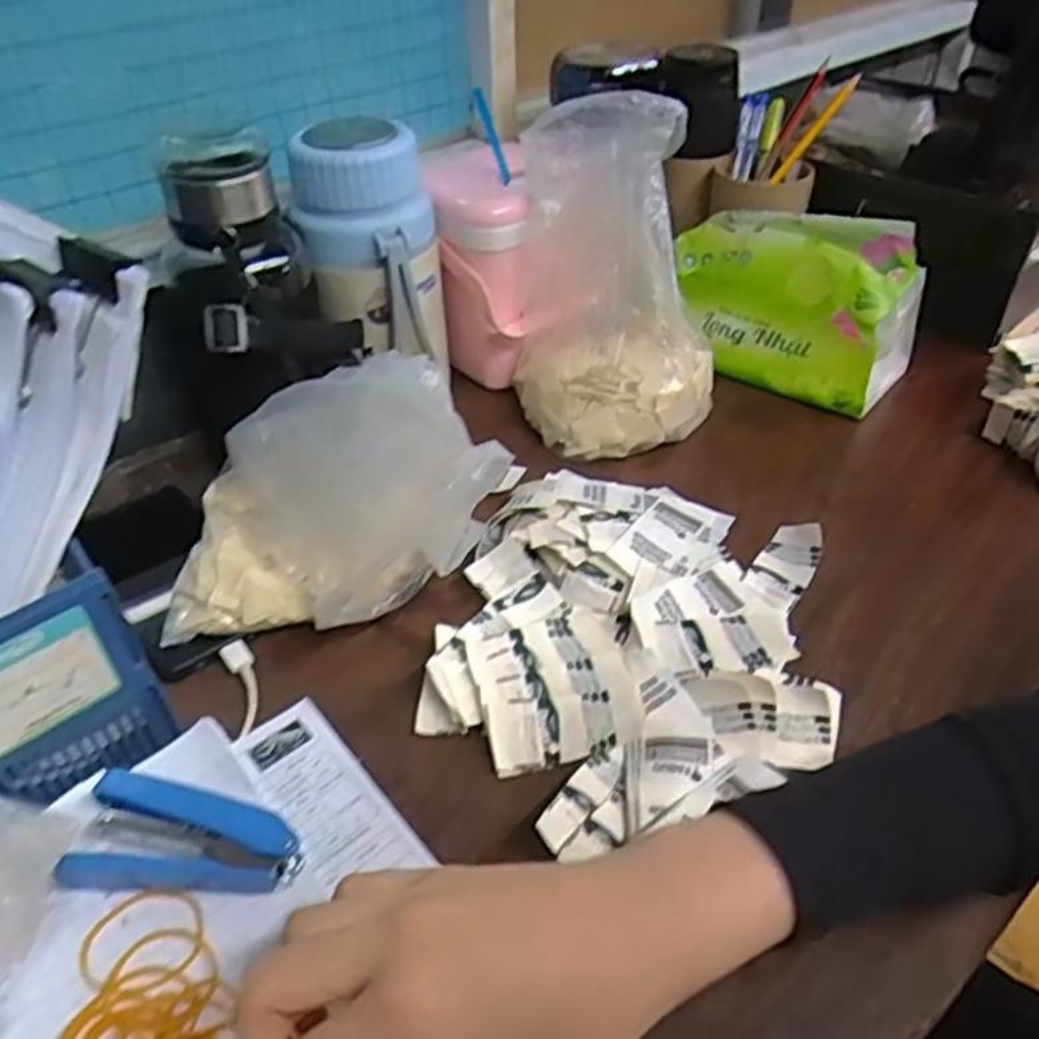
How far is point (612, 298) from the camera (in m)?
0.505
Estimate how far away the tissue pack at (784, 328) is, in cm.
65.3
